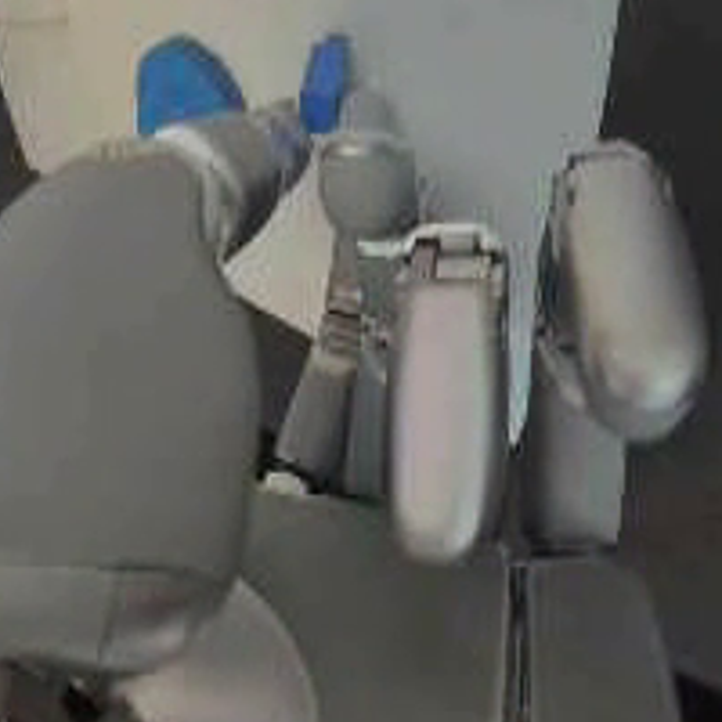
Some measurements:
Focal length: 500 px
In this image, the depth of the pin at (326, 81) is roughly 11.8 centimetres.
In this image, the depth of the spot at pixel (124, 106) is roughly 20.1 centimetres.
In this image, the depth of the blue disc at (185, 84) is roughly 15.3 centimetres.
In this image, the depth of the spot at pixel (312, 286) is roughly 19.9 centimetres.
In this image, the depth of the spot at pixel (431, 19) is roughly 11.3 centimetres.
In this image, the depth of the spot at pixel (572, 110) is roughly 11.2 centimetres.
